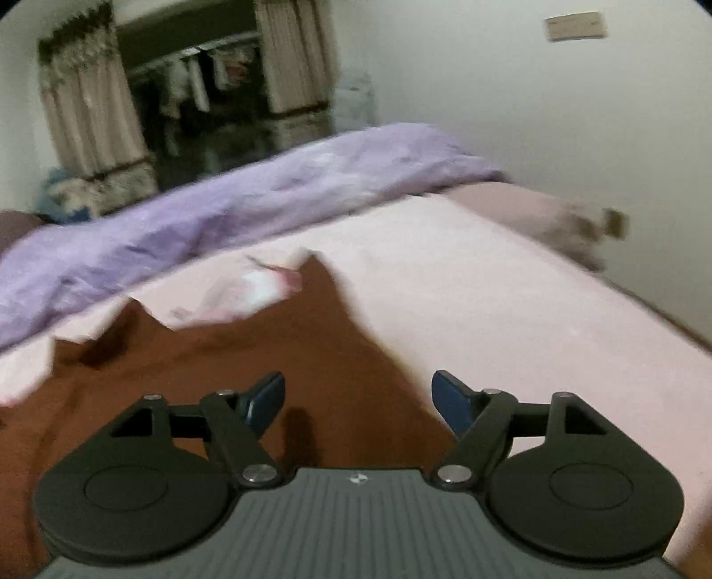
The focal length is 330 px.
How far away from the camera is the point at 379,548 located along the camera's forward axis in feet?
0.128

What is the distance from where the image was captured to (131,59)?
5.944 ft

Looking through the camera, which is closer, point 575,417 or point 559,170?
point 575,417

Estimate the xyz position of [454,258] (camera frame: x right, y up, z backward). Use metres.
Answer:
(0.110, 0.046, -0.367)

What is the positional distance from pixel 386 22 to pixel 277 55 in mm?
987

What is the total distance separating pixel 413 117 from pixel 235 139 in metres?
2.055

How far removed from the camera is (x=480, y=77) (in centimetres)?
108.0

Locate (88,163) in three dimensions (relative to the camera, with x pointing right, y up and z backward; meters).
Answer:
(-1.970, 0.992, -1.665)

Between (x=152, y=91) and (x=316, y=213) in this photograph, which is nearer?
(x=316, y=213)

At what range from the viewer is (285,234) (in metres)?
0.556

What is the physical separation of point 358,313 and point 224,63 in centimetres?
314.4

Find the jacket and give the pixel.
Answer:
(223, 365)

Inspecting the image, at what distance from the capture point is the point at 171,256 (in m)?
0.554

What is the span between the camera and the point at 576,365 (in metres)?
0.200

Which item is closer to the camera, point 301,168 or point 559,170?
point 301,168

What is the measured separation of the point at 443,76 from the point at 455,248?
4.470 feet

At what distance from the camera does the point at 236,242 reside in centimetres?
55.6

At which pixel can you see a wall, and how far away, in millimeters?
(534, 111), 919 millimeters

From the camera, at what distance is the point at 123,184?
185.2 centimetres
